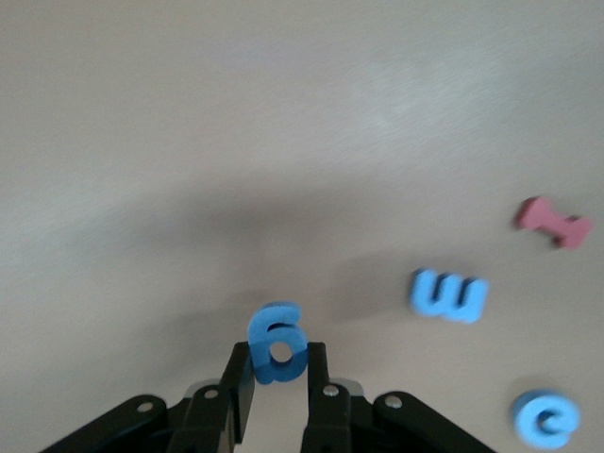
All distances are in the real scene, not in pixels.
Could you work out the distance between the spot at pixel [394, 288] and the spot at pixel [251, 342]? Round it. Around 9 cm.
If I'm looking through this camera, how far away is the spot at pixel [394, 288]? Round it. The depth is 20 cm.
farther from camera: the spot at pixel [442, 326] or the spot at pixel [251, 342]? It would be the spot at pixel [442, 326].
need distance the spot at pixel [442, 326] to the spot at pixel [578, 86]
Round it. Looks like 14 cm.
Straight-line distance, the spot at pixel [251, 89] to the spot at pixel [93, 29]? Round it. The distance is about 9 cm.
